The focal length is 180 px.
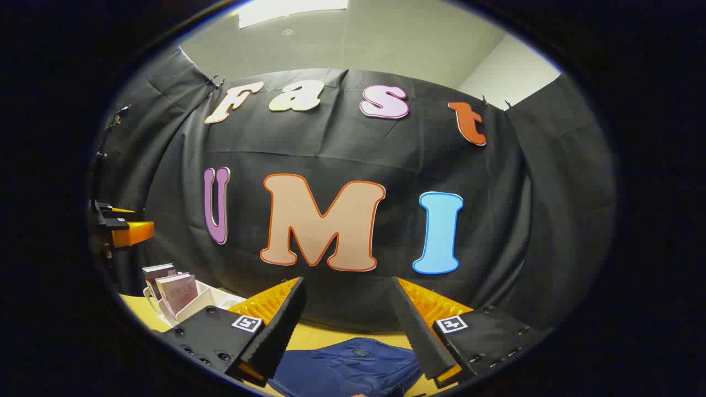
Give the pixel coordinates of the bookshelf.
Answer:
(207, 300)

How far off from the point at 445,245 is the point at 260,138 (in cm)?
70.7

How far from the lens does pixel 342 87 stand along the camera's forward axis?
0.57m

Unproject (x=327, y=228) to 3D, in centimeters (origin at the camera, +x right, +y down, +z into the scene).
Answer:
(-7.5, 8.0, 48.8)

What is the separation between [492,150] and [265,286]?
1.03 meters

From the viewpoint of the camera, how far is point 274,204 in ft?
1.60

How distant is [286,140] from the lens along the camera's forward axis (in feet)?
1.64

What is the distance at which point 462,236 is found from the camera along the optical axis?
483 mm

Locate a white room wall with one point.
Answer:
(508, 71)

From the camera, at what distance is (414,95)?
0.56 m

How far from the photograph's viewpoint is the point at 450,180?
502 millimetres

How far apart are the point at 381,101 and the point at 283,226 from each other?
601 mm

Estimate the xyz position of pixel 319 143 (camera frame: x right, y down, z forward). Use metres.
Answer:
(-0.110, -0.215, 0.518)

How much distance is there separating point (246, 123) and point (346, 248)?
58.9 cm

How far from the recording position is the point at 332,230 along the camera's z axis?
0.49 meters

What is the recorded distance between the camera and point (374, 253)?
1.618ft

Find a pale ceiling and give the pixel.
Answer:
(397, 38)

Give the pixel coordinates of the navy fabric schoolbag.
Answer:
[348, 367]

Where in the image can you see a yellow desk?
(326, 337)
